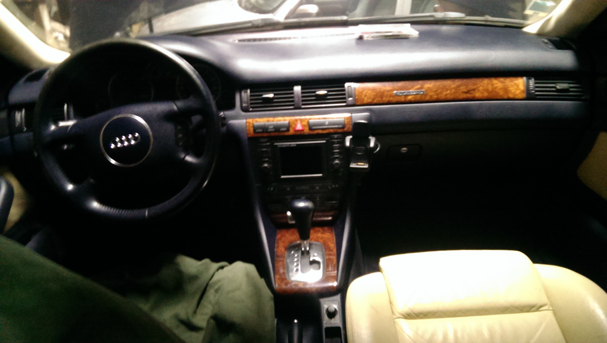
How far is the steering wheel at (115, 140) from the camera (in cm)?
96.4
